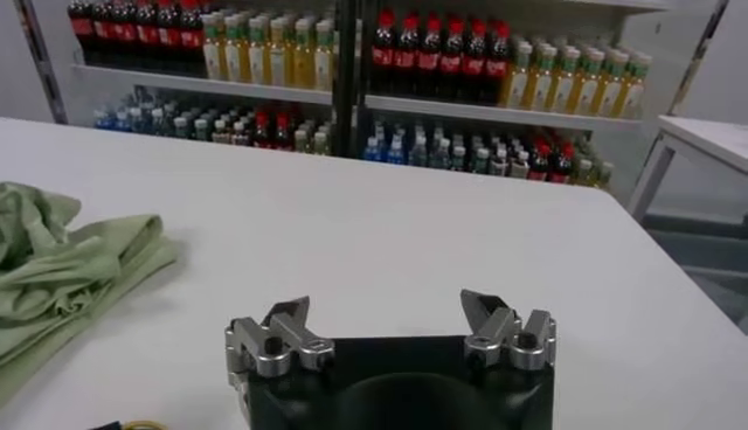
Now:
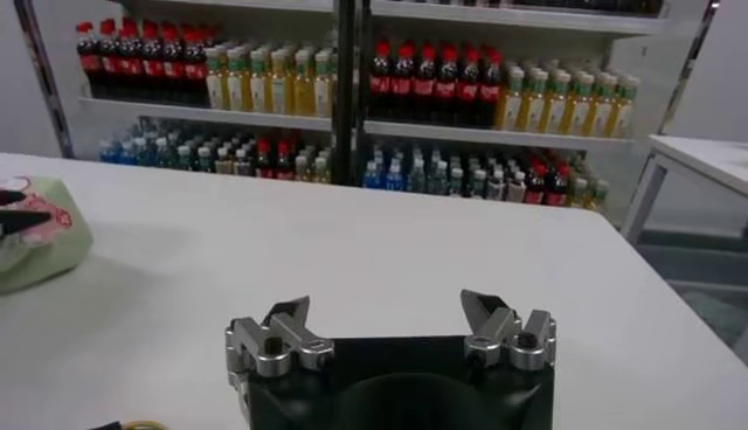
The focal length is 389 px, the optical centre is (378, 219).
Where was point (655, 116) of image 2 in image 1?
[665, 96]
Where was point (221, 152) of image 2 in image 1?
[218, 124]
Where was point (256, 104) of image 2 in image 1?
[255, 75]
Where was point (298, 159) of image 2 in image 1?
[297, 133]
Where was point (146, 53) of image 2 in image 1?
[140, 18]
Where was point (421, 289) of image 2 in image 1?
[421, 263]
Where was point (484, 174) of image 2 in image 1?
[487, 153]
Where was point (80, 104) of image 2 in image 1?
[72, 71]
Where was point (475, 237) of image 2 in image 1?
[478, 213]
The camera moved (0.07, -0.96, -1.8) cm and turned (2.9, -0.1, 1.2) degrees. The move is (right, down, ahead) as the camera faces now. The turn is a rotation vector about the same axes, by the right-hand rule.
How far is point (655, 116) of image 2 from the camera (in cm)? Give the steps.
Same point in image 1: (665, 96)
Lens distortion: small
Corrected for the turn = (665, 96) rotated by (-2.9, 0.1, -1.2) degrees = (659, 111)
Parallax in y = 111 - 116 = -5 px, too small to triangulate
Depth ≈ 114.9 cm
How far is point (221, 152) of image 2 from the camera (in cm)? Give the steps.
Same point in image 1: (218, 124)
Lens distortion: small
Corrected for the turn = (218, 124) rotated by (-2.9, 0.1, -1.2) degrees = (219, 148)
Parallax in y = 148 - 152 = -4 px, too small to triangulate
Depth ≈ 136.4 cm
